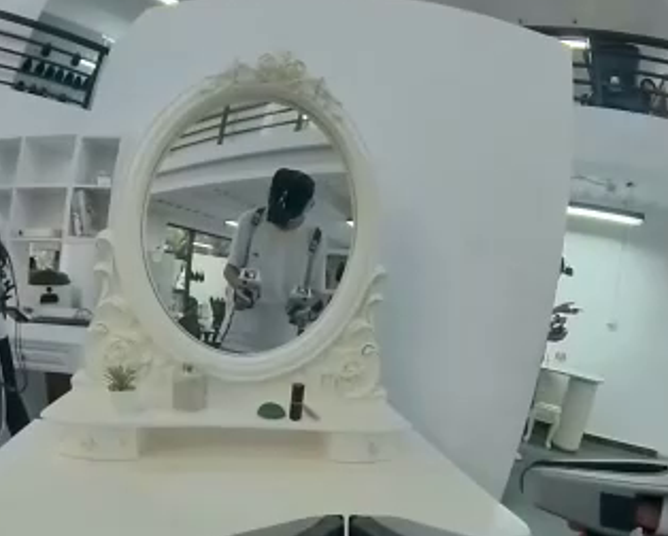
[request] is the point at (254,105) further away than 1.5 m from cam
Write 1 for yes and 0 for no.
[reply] 0
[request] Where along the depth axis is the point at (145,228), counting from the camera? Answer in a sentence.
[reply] The camera is separated from the point at (145,228) by 0.640 m.
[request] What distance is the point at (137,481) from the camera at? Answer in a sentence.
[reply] The point at (137,481) lies at roughly 0.422 m from the camera.
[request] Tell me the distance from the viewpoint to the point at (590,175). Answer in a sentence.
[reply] Relative to the camera, the point at (590,175) sits at a depth of 2.672 m.
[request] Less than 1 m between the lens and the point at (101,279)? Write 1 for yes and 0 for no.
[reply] 1
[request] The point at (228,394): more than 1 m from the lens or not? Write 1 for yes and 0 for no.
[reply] 0
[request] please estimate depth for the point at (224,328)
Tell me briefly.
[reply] The scene depth at the point at (224,328) is 0.683 m.
